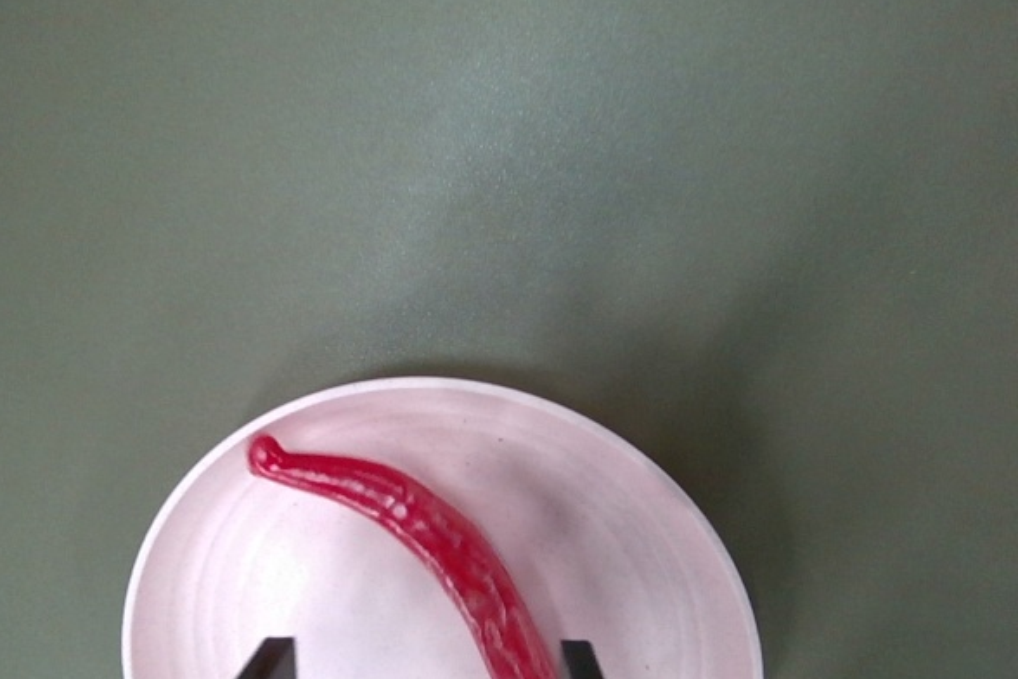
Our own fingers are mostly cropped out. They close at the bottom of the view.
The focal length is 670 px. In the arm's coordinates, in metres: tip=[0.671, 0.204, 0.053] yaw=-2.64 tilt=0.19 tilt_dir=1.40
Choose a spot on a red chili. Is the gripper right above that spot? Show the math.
Red chili: at (447, 574)
Spot straight below the gripper: (452, 584)
Gap right in the image ≈ -0.002 m
Gap up in the image ≈ 0.003 m
Image right, in the arm's axes = (cos(yaw), sin(yaw)) = (cos(-2.64), sin(-2.64)) = (-0.877, -0.481)
Image up, in the arm's axes = (-sin(yaw), cos(yaw)) = (0.481, -0.877)
Move = gap right · image right + gap up · image up = -0.002 · (-0.877, -0.481) + 0.003 · (0.481, -0.877) = (0.003, -0.002) m
New position = tip + move = (0.671, 0.204) + (0.003, -0.002) = (0.674, 0.202) m
Distance to move = √(0.003² + (-0.002)²) = 0.004 m
Lined up (within 0.02 m)? 0.004 < 0.02, so yes
